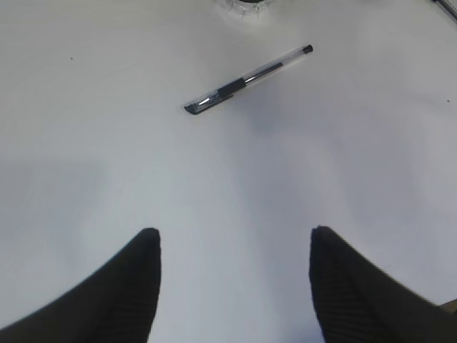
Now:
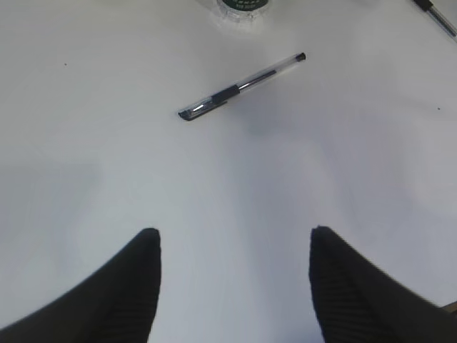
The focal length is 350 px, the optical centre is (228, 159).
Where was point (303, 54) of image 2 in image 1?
[310, 46]
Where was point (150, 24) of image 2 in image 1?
[154, 17]
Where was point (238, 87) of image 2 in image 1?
[244, 80]
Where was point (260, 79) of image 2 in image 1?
[267, 73]
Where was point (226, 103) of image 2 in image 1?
[232, 96]
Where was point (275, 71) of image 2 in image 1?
[281, 63]
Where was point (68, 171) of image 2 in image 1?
[73, 166]
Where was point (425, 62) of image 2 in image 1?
[435, 55]
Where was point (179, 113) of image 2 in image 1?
[185, 107]
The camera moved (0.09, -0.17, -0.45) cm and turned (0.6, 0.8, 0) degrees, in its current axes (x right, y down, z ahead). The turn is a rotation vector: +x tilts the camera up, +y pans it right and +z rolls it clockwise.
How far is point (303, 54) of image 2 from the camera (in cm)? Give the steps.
Same point in image 1: (310, 46)
Lens distortion: small
Corrected for the turn = (310, 46) rotated by (-0.6, -0.8, 0) degrees = (305, 50)
Shift in y = 50 - 54 = -4 px, too small to triangulate
Depth: about 38.3 cm
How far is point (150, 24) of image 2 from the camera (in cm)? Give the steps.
Same point in image 1: (154, 17)
Lens distortion: small
Corrected for the turn = (154, 17) rotated by (-0.6, -0.8, 0) degrees = (149, 21)
Shift in y = 21 - 24 = -3 px, too small to triangulate
Depth: about 38.1 cm
